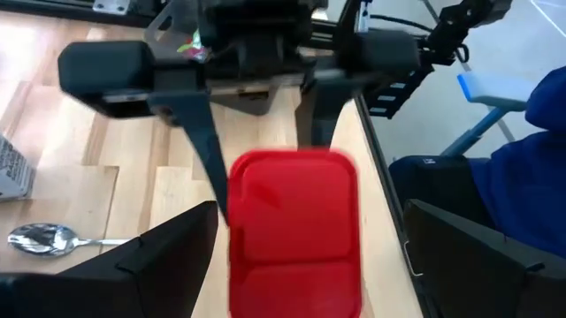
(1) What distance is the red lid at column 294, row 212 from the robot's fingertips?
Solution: 1.6 centimeters.
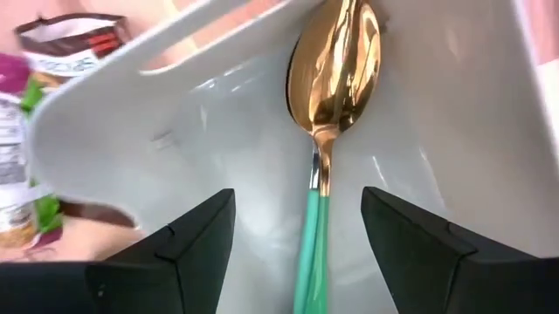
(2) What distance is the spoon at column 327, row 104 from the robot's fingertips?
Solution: 4.5 centimeters.
